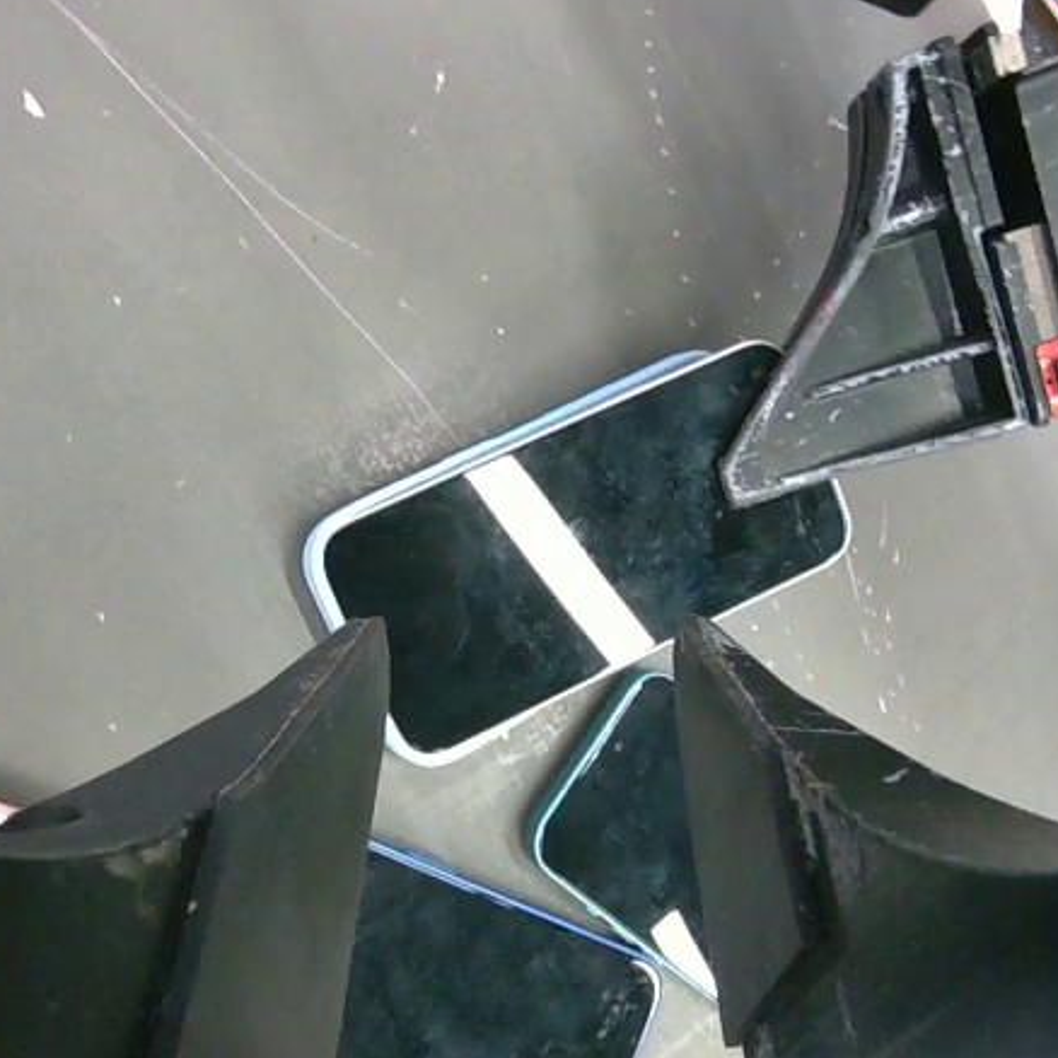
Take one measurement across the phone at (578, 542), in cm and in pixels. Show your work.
Actual size ≈ 7.5 cm
Edge pixels: (522, 428), (636, 657)
Size in pixels = sqrt((636 - 522)^2 + (657 - 428)^2) = 256 px
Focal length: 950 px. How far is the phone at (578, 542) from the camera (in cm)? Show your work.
Distance = focal length * actual size / size in pixels = 950 * 7.5 / 256 = 27.8 cm
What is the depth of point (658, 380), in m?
0.28
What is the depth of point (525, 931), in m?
0.27
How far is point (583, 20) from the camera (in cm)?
30.8
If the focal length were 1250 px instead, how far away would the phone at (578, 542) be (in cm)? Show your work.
Distance = focal length * actual size / size in pixels = 1250 * 7.5 / 256 = 36.6 cm
